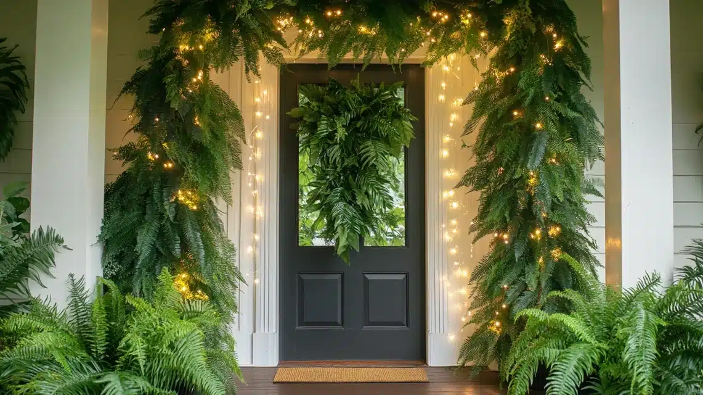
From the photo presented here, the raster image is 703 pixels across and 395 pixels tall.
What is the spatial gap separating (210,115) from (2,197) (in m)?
1.82

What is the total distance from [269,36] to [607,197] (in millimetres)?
1893

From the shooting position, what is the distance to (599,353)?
179 cm

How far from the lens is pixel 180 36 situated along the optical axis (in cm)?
238

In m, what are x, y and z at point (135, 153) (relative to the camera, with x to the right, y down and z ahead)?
(-1.14, -0.23, 2.44)

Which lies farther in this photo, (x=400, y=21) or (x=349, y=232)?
(x=349, y=232)

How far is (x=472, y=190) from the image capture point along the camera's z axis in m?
2.74

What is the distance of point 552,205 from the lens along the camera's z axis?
249 centimetres

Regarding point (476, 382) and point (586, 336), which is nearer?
point (586, 336)

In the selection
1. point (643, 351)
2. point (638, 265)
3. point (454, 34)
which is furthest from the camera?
point (454, 34)

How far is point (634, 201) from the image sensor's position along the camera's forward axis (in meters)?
2.13

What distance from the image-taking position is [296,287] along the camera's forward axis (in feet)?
11.1

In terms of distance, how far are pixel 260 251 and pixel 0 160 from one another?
1.84 m

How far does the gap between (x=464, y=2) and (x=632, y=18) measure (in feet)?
2.71

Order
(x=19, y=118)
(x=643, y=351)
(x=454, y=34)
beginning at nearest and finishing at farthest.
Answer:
(x=643, y=351) → (x=454, y=34) → (x=19, y=118)

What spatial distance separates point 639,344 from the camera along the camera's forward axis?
5.39 ft

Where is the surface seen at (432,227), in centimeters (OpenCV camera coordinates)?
(58, 22, 333)

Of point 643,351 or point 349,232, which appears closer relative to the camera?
point 643,351

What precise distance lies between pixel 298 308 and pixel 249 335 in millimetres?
390

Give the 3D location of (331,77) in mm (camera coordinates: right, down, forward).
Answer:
(-149, -880, 3393)

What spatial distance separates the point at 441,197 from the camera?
333 cm

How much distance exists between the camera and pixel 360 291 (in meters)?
3.40

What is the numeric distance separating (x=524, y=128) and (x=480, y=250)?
110cm
